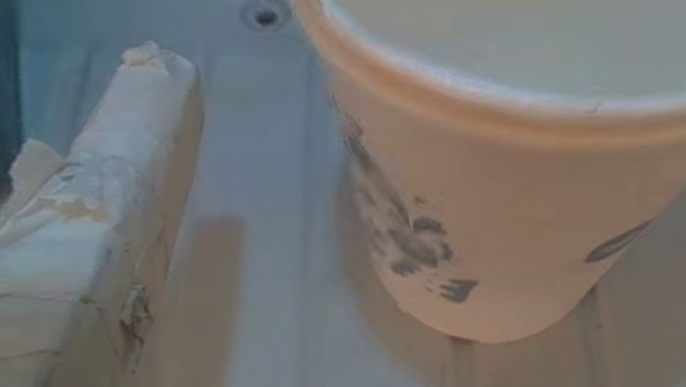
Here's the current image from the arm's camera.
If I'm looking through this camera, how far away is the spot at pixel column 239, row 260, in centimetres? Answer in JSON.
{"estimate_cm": 24.7}
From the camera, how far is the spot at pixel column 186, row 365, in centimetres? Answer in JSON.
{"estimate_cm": 23.2}
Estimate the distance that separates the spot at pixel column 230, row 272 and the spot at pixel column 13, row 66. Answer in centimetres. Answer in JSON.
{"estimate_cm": 11.1}
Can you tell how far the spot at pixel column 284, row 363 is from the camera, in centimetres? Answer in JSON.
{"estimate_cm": 23.1}
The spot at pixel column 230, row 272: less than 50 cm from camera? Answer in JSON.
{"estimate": true}
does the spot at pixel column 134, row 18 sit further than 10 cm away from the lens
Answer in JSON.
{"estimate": true}
